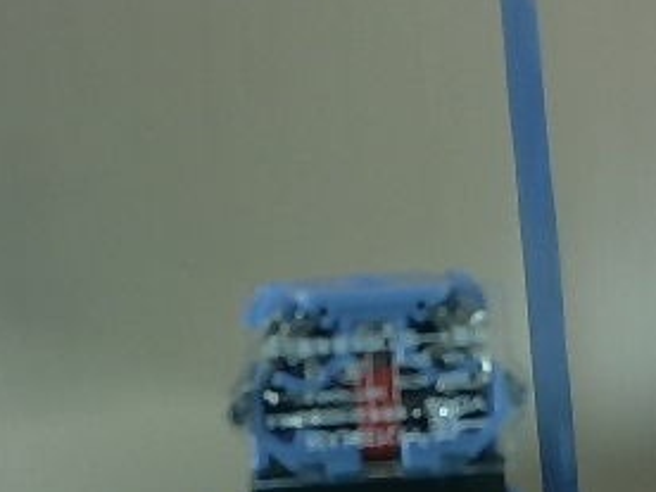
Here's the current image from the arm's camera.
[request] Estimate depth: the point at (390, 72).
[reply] 12.7 inches
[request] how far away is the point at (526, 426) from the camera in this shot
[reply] 12.4 inches
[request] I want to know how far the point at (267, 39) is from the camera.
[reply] 12.7 inches
